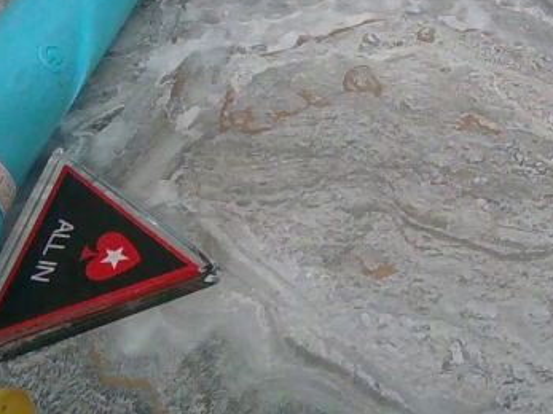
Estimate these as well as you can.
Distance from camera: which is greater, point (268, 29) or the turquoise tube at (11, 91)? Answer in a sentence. I'd go with point (268, 29).
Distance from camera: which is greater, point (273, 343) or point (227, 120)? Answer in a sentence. I'd go with point (227, 120).
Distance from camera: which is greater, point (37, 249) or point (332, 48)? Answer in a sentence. I'd go with point (332, 48).
